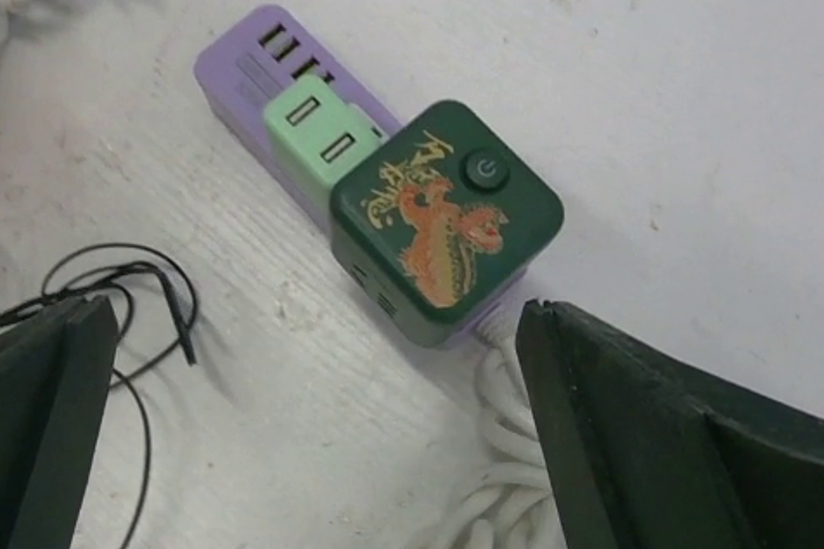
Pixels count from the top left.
Question: Counting pixel columns from the left edge, does the dark green cube socket sit in a lower-numbered column than the purple USB block located at (267,51)?
Answer: No.

Question: From the camera's view, which of right or left makes the statement 'the purple USB block located at (267,51) lies to the ___ of the dark green cube socket' true?
Answer: Left.

